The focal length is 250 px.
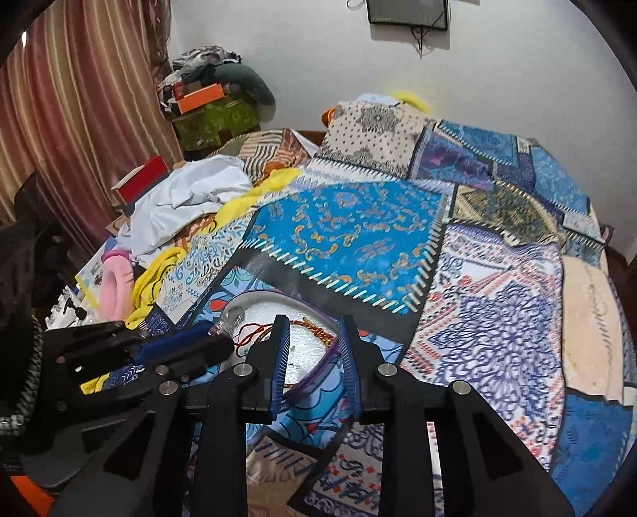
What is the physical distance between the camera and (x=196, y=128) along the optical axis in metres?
1.272

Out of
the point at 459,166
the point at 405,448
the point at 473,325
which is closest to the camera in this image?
the point at 405,448

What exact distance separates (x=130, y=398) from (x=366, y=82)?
5.036 ft

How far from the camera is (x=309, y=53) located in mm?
1060

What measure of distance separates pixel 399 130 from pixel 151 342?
59.1 centimetres

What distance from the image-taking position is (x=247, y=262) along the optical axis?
0.868ft

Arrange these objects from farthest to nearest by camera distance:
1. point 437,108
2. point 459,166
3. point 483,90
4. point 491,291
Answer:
point 437,108
point 483,90
point 459,166
point 491,291

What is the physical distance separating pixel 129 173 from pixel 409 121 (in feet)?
3.878

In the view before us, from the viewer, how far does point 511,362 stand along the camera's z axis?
0.123 metres

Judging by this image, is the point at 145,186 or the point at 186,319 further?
the point at 145,186

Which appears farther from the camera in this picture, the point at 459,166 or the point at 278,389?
the point at 459,166

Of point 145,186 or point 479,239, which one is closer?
point 479,239

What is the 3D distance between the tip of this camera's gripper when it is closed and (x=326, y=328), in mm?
59

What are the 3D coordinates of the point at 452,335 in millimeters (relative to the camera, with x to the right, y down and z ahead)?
(113, 57, 166)

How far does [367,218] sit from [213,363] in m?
0.243

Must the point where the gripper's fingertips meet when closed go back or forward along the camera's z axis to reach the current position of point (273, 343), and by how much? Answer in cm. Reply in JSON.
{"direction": "back", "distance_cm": 3.2}

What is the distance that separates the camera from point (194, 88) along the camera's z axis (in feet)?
3.489

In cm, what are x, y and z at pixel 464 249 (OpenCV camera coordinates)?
(17.6, -1.6, 24.1)

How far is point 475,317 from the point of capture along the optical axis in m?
0.168

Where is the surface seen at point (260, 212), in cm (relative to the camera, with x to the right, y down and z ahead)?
(-6.5, -6.7, 31.5)

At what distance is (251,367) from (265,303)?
0.139 meters

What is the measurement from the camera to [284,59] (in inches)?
44.93

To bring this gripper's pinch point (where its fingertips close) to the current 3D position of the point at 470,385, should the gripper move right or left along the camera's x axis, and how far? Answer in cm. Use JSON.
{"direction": "right", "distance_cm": 5.5}

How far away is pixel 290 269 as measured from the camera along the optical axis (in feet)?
0.837

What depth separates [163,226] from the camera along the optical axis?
60.1 centimetres

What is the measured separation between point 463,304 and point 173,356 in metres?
0.230

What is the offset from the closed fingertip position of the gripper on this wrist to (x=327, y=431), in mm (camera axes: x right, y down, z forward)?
(10, 70, 1)
